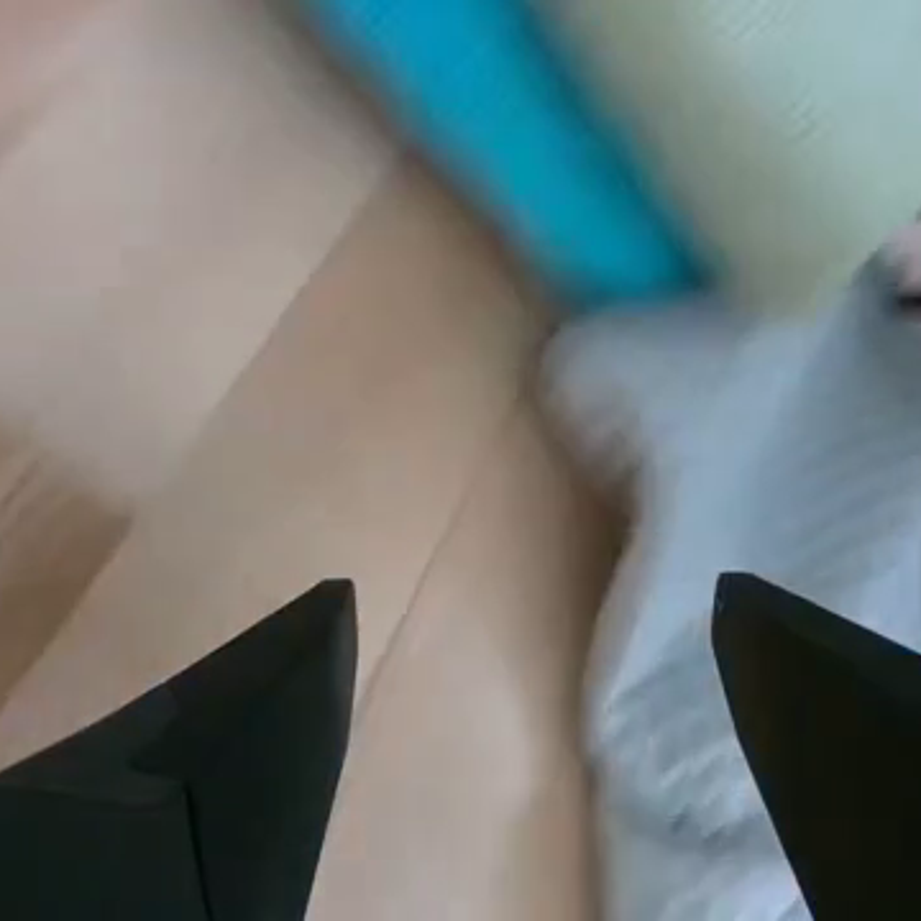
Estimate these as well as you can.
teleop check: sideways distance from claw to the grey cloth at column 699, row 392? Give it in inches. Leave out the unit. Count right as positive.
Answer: +1.4
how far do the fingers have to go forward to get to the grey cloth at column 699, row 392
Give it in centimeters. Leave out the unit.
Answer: 5.2
